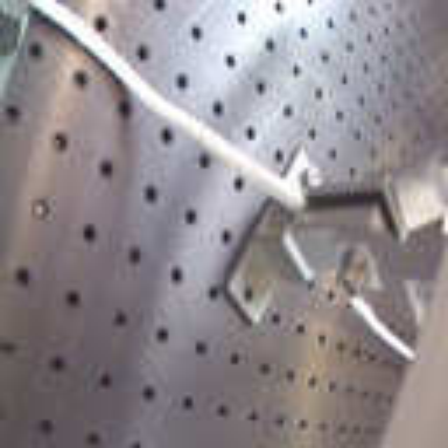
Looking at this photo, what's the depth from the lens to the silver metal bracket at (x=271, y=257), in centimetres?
~21.1 centimetres

